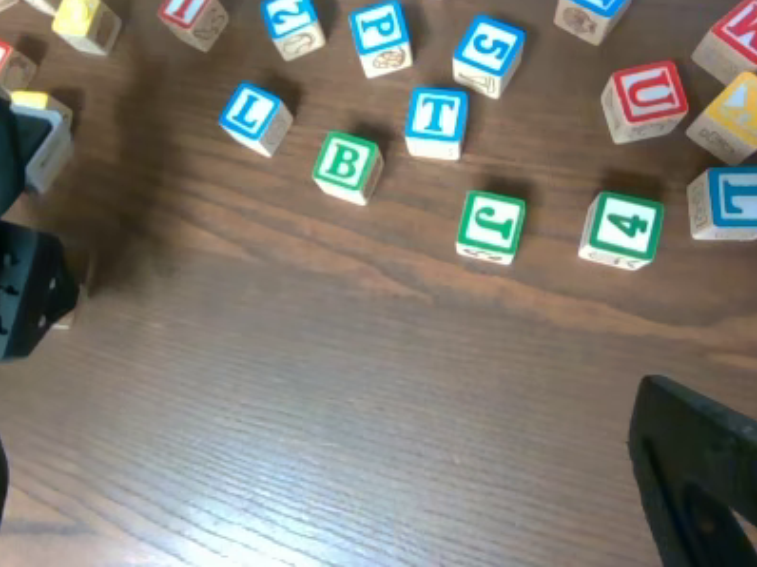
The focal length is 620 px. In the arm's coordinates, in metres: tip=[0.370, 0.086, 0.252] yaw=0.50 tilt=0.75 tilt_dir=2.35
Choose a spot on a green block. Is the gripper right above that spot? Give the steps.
Green block: pixel (495, 214)
Going straight down, the gripper lands at: (413, 415)
Error right in the picture ≈ 0.048 m
Error up in the picture ≈ 0.100 m
Picture right, in the arm's axes = (cos(yaw), sin(yaw)) = (cos(0.50), sin(0.50)) = (0.878, 0.479)
Picture up, in the arm's axes = (-sin(yaw), cos(yaw)) = (-0.479, 0.878)
Move = error right × picture right + error up × picture up = 0.048 × (0.878, 0.479) + 0.100 × (-0.479, 0.878) = (-0.006, 0.111) m
New position = tip + move = (0.370, 0.086) + (-0.006, 0.111) = (0.364, 0.197) m
Length of the move = √((-0.006)² + 0.111²) = 0.111 m
Lined up (within 0.02 m)? 0.111 ≥ 0.02, so no
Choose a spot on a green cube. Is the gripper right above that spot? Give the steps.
Green cube: pixel (621, 233)
Going straight down, the gripper lands at: (413, 415)
Error right in the picture ≈ 0.107 m
Error up in the picture ≈ 0.087 m
Picture right, in the arm's axes = (cos(yaw), sin(yaw)) = (cos(0.50), sin(0.50)) = (0.878, 0.479)
Picture up, in the arm's axes = (-sin(yaw), cos(yaw)) = (-0.479, 0.878)
Move = error right × picture right + error up × picture up = 0.107 × (0.878, 0.479) + 0.087 × (-0.479, 0.878) = (0.052, 0.128) m
New position = tip + move = (0.370, 0.086) + (0.052, 0.128) = (0.422, 0.214) m
Length of the move = √(0.052² + 0.128²) = 0.138 m
Lined up (within 0.02 m)? 0.138 ≥ 0.02, so no
